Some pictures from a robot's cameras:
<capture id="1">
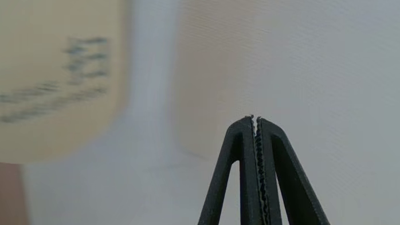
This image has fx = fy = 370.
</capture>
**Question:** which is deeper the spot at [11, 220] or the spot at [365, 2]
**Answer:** The spot at [11, 220], I'd say.

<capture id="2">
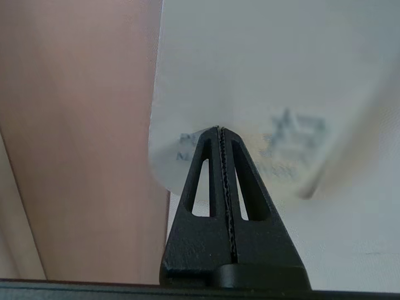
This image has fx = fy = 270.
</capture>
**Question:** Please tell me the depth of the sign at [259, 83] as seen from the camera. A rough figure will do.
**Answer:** Maybe 16 centimetres.

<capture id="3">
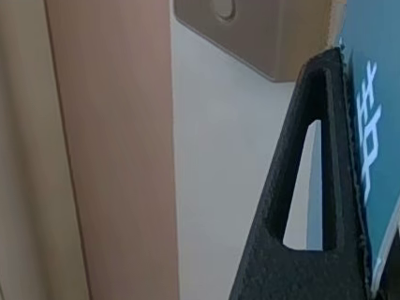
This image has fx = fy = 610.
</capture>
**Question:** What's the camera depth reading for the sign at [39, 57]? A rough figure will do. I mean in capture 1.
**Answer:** It's about 20 centimetres away.

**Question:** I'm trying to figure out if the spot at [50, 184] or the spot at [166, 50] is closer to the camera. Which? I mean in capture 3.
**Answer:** The spot at [166, 50] is nearer the lens.

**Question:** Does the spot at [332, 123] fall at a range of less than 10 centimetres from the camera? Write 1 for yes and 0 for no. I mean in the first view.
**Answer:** 0

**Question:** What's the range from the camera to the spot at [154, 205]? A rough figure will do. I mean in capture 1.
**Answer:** 30 centimetres.

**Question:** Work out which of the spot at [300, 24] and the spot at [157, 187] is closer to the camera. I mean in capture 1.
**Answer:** It looks like the spot at [300, 24] is nearer.

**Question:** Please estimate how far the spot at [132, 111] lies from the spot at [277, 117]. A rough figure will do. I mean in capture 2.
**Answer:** Estimated: 16 centimetres.

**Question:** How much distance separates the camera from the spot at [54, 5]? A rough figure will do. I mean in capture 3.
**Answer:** It's roughly 61 centimetres from the lens.

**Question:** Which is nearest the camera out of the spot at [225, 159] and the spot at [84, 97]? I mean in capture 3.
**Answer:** Pretty sure it's the spot at [225, 159].

